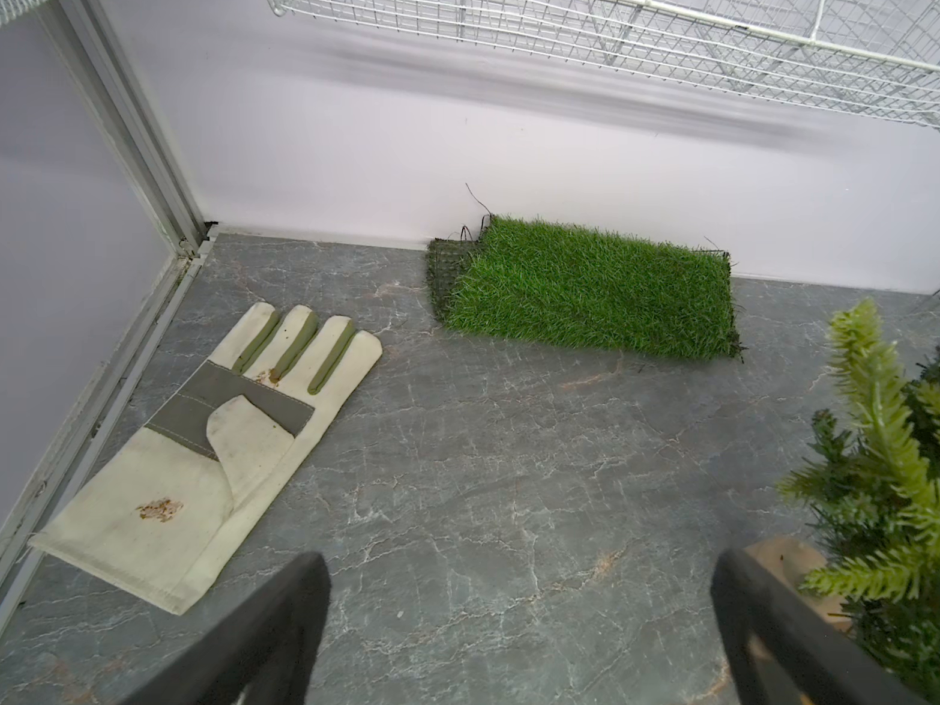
<question>The turf stays where it is. Does the glove need to be moved left or right to reach it?
A) right
B) left</question>
<answer>A) right</answer>
<question>with the turf as reference, is the glove up or down in the image
A) up
B) down</question>
<answer>B) down</answer>
